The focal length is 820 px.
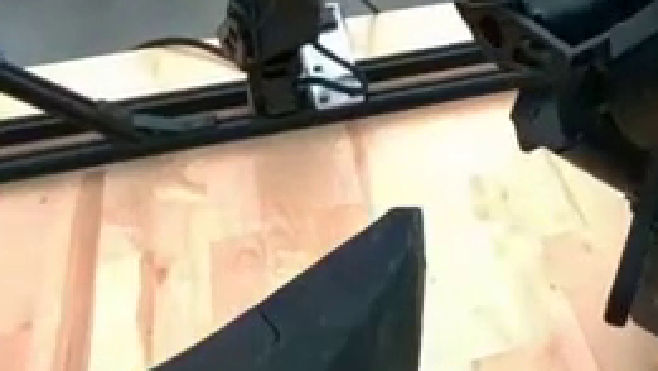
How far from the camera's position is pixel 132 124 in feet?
2.762

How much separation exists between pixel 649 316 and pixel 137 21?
2355 millimetres

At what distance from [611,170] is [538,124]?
1.78 inches

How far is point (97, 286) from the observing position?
0.752 m

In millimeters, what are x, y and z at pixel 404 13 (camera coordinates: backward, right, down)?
(-996, 94, -211)

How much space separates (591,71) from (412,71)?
516 millimetres

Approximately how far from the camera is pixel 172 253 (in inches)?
30.21

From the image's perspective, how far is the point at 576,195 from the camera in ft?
2.449

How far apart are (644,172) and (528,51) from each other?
0.282 feet

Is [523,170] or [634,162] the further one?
[523,170]

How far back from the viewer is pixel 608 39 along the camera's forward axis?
37.0cm

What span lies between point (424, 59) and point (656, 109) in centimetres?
55.7

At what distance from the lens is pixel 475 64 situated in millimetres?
886

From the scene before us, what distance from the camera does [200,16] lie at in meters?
2.567

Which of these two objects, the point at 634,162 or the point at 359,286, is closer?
the point at 359,286

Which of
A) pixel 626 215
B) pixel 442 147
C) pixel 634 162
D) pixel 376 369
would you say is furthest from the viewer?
pixel 442 147

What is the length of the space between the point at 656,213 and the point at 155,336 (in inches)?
17.50

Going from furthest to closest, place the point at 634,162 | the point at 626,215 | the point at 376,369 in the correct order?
the point at 626,215
the point at 634,162
the point at 376,369

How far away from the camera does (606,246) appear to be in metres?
0.701

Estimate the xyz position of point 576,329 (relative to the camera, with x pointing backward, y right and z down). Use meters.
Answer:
(-0.646, 0.199, 0.117)

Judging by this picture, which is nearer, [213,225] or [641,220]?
[641,220]

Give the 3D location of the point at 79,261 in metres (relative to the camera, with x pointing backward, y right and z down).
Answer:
(-0.776, -0.211, 0.063)

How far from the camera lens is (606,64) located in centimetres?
37.2
